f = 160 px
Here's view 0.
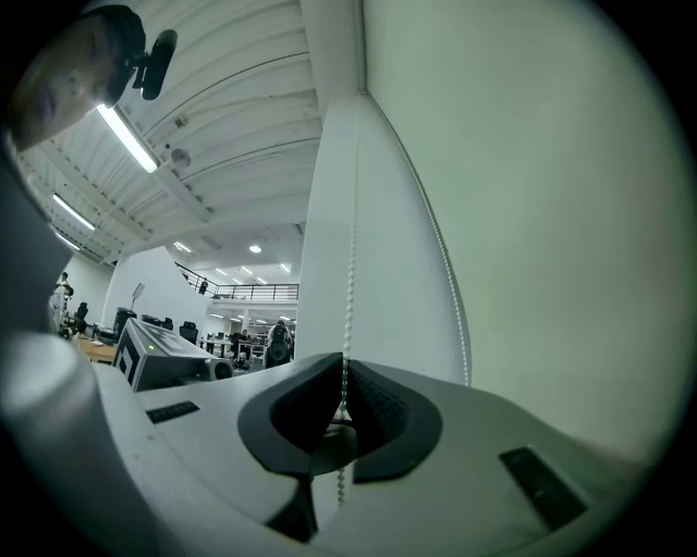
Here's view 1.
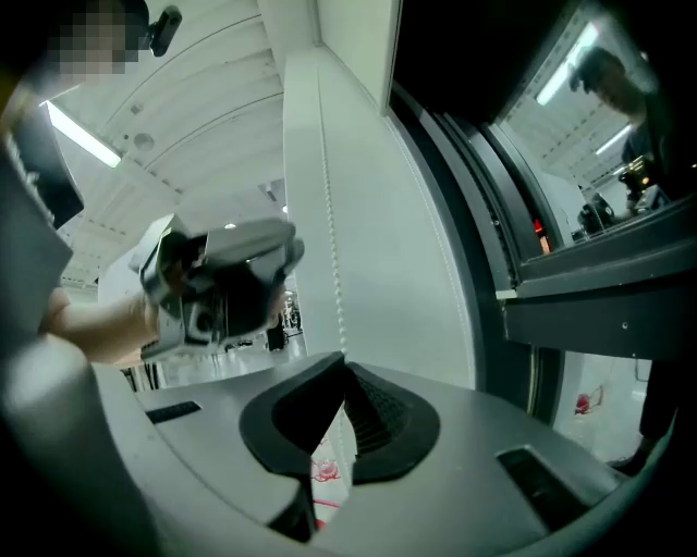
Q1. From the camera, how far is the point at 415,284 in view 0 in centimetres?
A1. 21.9 cm

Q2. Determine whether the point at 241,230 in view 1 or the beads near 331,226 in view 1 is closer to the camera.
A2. the point at 241,230 in view 1

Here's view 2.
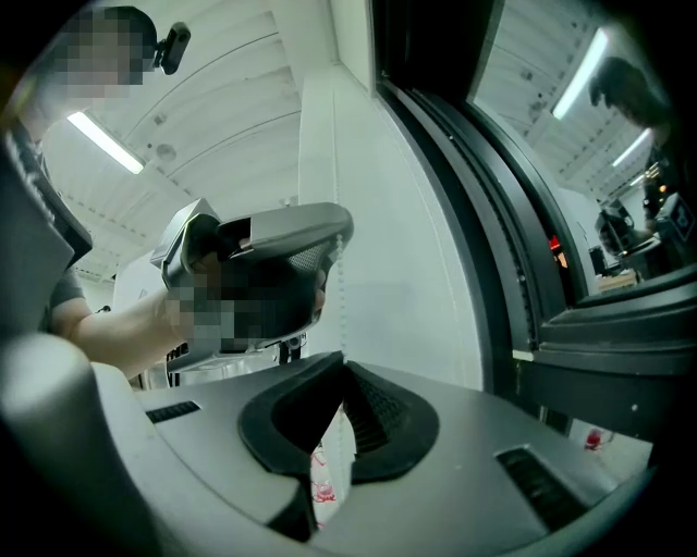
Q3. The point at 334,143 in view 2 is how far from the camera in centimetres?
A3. 30.8 cm

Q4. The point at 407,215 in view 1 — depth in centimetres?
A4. 24.3 cm

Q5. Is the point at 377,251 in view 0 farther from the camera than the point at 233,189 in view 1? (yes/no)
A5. no

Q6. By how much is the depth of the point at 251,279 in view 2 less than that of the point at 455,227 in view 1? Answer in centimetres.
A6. 8.6 cm

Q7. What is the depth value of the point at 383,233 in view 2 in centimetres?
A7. 24.4 cm

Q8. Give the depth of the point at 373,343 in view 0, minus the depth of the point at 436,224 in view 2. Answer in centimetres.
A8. -3.1 cm

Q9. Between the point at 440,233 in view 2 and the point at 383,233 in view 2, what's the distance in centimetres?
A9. 8.9 cm

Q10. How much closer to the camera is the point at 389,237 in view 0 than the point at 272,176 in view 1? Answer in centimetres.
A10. 127.1 cm

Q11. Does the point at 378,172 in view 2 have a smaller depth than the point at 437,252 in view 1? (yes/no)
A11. no

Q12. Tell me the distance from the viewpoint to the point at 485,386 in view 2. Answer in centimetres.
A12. 16.9 cm

